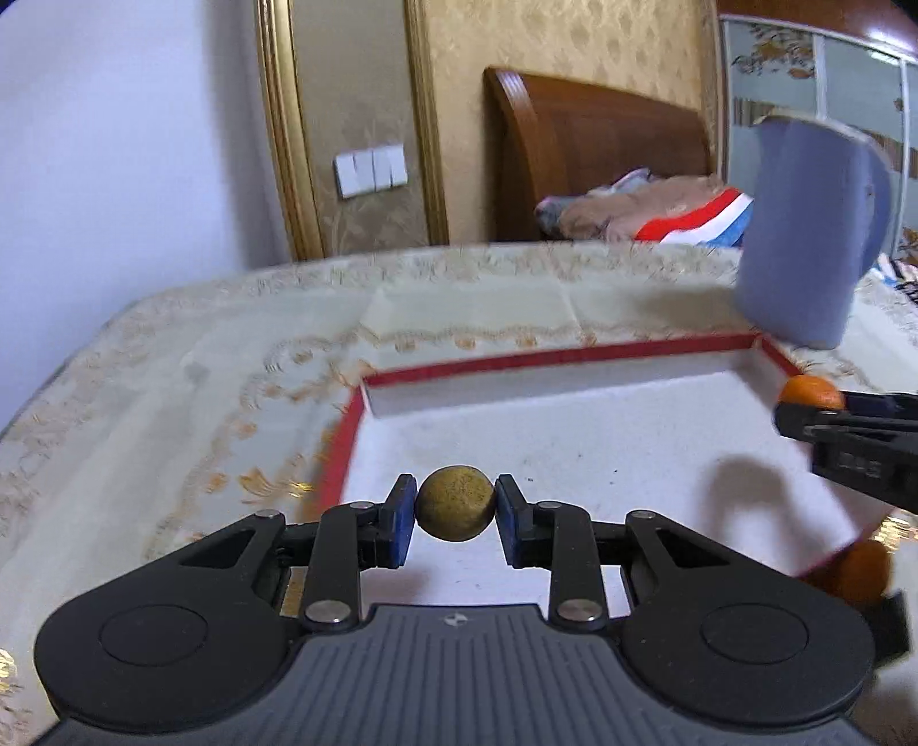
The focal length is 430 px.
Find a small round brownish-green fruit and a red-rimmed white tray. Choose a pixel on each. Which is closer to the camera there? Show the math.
Small round brownish-green fruit: pixel (456, 504), depth ~ 13.5 cm
Red-rimmed white tray: pixel (551, 357), depth ~ 28.7 cm
Depths: 13.5 < 28.7
Answer: small round brownish-green fruit
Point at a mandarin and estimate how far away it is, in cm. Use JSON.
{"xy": [809, 391], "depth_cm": 17.4}
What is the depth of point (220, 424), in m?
0.303
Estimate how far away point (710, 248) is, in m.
0.568
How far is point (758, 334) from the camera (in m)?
0.285
